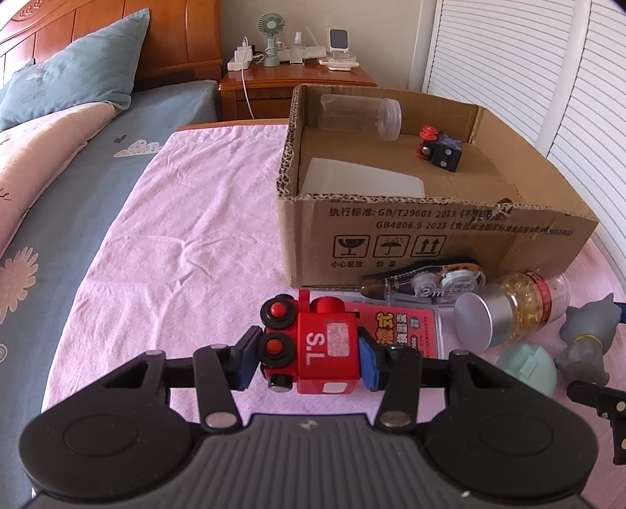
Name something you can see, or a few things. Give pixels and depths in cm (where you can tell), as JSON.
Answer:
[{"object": "dark toy block", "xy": [443, 151], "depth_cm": 28.3}, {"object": "clear plastic jar", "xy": [362, 115]}]

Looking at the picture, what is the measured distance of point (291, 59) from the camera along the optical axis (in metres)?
0.890

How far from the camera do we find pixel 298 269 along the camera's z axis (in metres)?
0.181

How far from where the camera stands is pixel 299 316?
0.136 metres

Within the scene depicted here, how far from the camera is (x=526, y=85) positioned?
51.9 cm

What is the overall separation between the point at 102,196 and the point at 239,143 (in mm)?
279

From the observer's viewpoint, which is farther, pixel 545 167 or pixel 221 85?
pixel 221 85

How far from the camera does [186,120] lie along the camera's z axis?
0.616 m

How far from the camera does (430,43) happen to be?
94.5cm

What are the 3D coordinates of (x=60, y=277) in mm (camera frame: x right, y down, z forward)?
(-339, 28, 290)

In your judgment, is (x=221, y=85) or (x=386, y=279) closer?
(x=386, y=279)

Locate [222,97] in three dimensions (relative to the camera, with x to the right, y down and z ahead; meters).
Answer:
(-0.270, -0.474, 0.773)

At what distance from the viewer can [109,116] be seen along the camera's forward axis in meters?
0.615

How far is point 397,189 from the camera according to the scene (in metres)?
0.190

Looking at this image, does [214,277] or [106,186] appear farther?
[106,186]

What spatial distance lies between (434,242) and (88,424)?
0.179m

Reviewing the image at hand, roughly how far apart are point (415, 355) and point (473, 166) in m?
0.302

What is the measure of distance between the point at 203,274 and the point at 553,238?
260 mm
